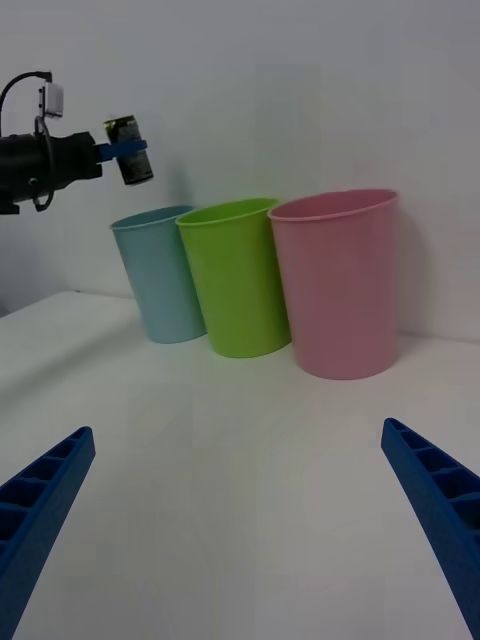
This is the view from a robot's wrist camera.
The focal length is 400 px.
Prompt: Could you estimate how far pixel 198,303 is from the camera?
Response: 62.7 centimeters

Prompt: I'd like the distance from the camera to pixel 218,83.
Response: 56.6 centimeters

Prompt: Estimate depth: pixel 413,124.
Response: 44.1 centimeters

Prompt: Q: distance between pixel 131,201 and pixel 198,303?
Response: 29.9 centimeters

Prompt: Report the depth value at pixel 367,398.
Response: 45.4 centimeters

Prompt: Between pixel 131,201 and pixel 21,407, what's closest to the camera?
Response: pixel 21,407

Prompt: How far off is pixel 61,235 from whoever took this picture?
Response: 100.0 centimeters

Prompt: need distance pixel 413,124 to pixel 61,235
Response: 85.5 centimeters

